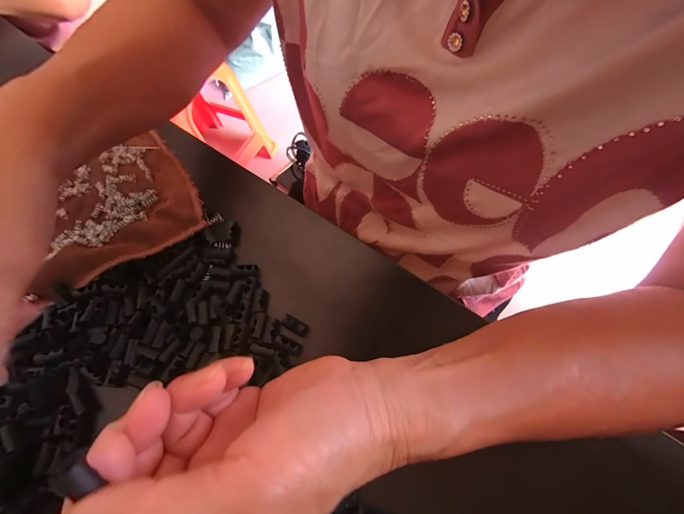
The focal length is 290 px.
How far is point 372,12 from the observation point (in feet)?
0.584

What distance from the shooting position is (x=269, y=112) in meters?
1.283

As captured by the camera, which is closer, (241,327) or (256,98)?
(241,327)

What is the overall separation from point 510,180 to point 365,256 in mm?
269

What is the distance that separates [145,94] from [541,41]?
0.262 m

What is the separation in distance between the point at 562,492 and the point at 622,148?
15.50 inches

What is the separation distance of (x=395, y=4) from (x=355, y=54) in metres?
0.034

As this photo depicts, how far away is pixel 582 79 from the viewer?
13.7cm

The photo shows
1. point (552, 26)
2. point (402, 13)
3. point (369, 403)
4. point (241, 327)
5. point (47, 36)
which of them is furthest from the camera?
point (47, 36)

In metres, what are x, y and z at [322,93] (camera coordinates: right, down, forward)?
(-0.015, -0.132, 0.234)

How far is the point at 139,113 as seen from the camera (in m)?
0.222

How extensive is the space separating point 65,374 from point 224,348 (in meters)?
0.117

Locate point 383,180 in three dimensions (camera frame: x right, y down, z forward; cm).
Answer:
(3.8, -6.9, 26.4)

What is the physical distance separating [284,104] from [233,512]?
1472mm

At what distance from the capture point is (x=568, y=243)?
21.2 cm

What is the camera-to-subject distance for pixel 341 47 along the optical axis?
19.7cm

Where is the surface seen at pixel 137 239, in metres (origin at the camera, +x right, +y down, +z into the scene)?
(-0.168, -0.014, 0.239)

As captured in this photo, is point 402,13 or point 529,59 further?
point 402,13

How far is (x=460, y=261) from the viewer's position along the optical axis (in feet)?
0.944

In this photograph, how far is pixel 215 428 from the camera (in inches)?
5.37

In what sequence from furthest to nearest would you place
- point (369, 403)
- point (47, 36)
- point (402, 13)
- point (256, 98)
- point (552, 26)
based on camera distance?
point (256, 98), point (47, 36), point (402, 13), point (552, 26), point (369, 403)

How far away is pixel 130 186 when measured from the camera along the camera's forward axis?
278mm
